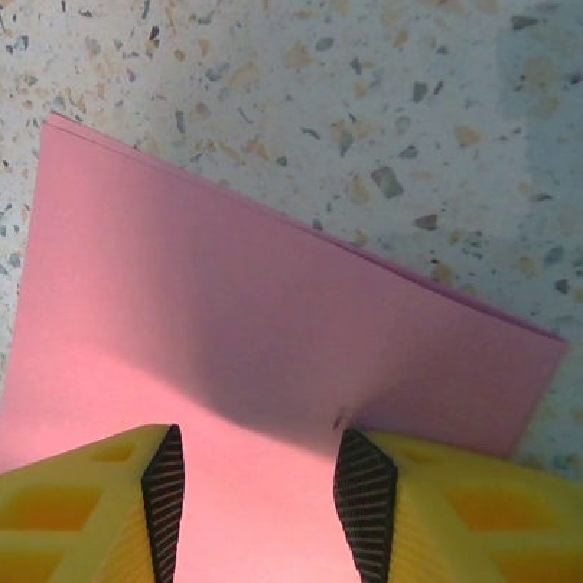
Q1. How far is the fingertip position from the paper at (183, 305) (inches)? Digits only.
A1. 1

